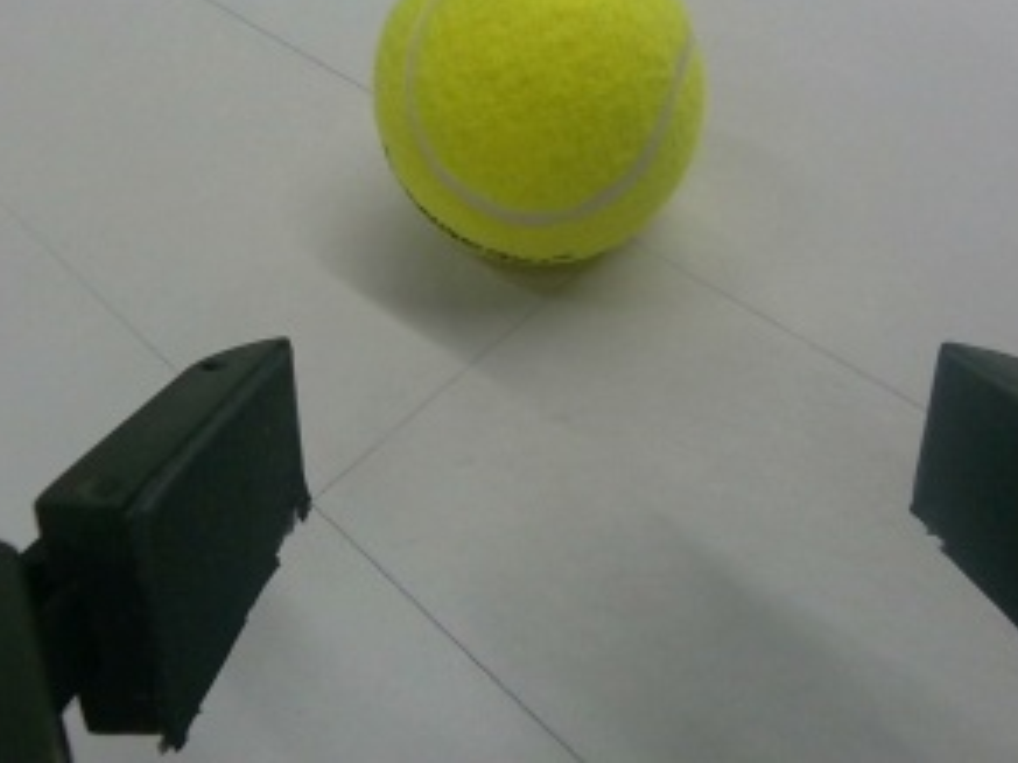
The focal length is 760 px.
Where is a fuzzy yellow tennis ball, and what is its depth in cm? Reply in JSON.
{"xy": [536, 68], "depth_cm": 13.1}
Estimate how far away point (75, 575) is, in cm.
6.3
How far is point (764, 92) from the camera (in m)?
0.218
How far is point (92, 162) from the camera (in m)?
0.198
